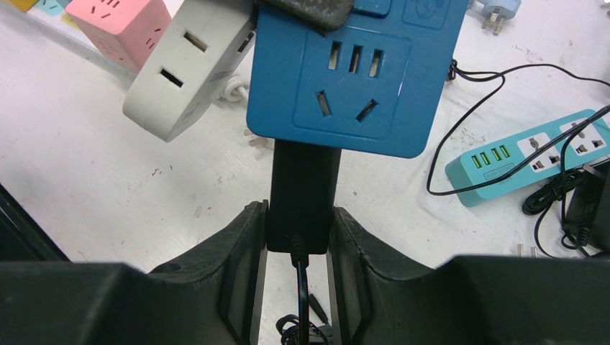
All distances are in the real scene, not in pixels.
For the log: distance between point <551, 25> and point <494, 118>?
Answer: 0.161 meters
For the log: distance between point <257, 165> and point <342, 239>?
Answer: 0.223 meters
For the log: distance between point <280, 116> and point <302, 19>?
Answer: 0.028 meters
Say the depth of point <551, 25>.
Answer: 0.380 meters
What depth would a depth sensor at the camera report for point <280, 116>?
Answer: 0.098 meters
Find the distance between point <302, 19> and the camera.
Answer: 0.087 meters
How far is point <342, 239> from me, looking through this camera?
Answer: 0.104 meters
